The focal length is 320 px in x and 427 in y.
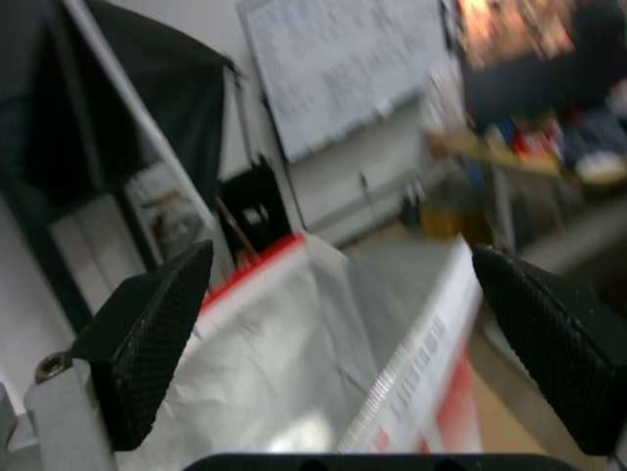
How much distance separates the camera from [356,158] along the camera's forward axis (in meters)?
2.785

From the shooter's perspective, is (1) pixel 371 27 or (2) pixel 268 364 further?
(1) pixel 371 27

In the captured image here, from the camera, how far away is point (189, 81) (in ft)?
3.815

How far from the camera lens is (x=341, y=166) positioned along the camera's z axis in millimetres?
2769

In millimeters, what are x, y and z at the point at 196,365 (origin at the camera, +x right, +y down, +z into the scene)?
(-118, 96, 319)

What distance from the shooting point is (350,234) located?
9.330ft

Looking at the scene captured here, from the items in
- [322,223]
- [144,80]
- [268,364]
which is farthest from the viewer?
[322,223]

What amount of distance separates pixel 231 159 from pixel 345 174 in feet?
3.234

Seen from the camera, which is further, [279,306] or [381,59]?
[381,59]

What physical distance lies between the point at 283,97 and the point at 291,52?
0.777ft

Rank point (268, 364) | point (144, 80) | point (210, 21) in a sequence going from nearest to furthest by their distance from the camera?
point (268, 364) → point (144, 80) → point (210, 21)

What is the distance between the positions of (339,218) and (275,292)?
8.292 ft

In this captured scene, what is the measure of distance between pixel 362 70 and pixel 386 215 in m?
0.957

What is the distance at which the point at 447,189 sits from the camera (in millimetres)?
1748

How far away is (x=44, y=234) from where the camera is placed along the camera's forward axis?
75.5 cm

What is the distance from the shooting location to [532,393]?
45.65 inches

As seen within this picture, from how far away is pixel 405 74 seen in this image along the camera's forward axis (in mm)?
2477

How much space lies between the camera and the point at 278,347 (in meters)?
0.368

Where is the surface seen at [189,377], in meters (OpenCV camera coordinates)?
(-0.125, 0.105, 0.316)

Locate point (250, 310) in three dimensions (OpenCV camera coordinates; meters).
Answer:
(-0.069, 0.060, 0.348)

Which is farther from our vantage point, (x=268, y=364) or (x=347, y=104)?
(x=347, y=104)

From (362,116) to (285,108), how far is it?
0.602 m

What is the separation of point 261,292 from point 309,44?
7.130ft
